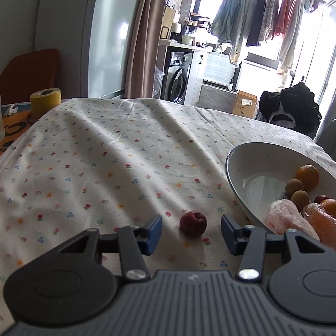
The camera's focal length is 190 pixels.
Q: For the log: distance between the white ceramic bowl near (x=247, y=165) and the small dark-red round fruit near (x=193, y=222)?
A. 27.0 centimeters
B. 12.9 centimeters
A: B
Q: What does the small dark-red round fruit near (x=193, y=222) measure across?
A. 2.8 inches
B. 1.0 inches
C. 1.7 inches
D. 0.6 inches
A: B
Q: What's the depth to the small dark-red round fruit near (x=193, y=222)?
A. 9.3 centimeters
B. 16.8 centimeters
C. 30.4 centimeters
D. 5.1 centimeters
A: B
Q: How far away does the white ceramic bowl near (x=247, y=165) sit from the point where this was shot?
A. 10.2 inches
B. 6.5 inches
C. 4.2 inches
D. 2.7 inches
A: A
